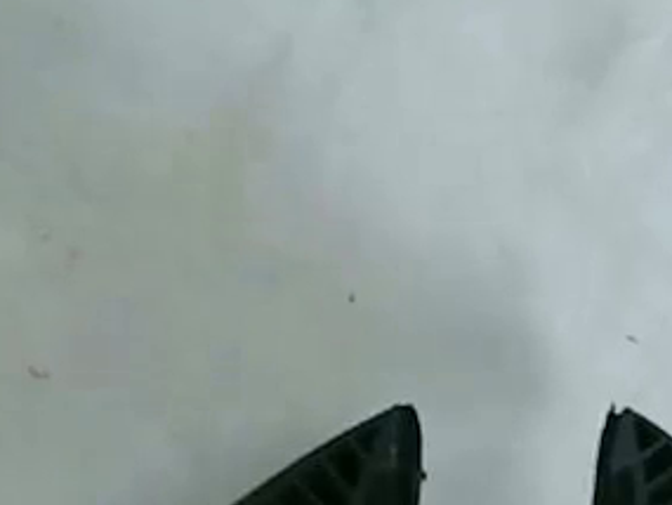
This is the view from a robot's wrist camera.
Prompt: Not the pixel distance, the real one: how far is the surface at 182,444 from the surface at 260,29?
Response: 6.6 centimetres

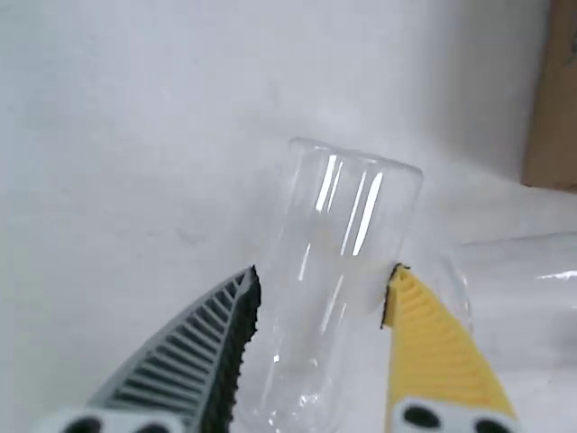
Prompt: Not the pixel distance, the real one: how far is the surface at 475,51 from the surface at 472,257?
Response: 7.9 centimetres

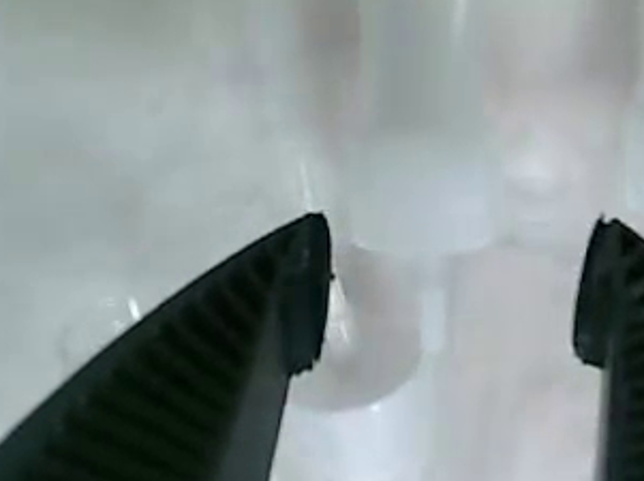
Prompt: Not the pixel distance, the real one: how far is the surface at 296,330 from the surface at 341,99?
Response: 3.9 centimetres

